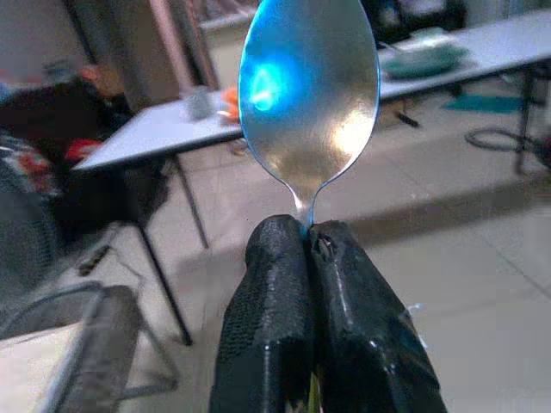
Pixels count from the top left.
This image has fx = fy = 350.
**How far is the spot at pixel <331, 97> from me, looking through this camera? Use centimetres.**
11.1

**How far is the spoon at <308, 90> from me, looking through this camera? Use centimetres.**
11.1

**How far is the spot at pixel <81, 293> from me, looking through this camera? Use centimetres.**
79.9

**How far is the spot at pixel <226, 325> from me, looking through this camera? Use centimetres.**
6.4

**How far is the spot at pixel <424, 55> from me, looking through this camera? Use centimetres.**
80.2

